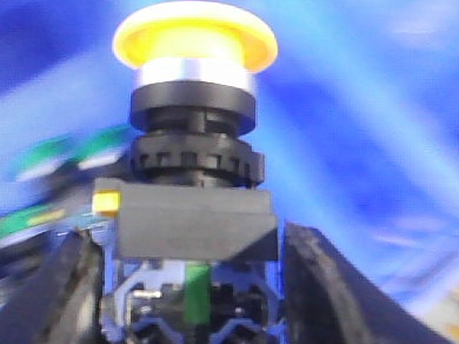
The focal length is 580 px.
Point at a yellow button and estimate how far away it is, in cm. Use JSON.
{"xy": [179, 28], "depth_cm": 12.3}
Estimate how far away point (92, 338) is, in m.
0.096
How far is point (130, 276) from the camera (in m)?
0.107
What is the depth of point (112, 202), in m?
0.113
